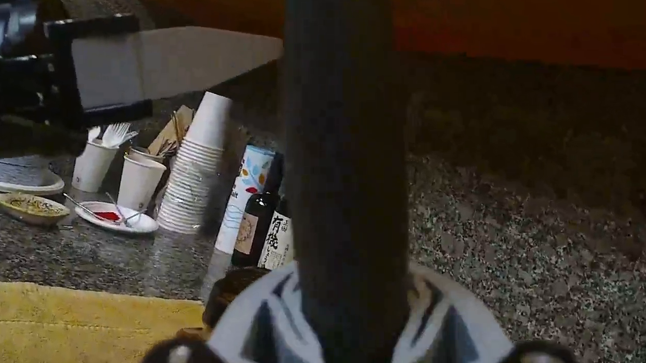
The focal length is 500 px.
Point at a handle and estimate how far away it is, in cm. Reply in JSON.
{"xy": [342, 102], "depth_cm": 8.0}
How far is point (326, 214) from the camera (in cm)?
8.3
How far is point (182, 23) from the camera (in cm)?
126.0
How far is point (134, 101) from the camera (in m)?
0.18
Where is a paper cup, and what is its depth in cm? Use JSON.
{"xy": [140, 180], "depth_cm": 104.3}
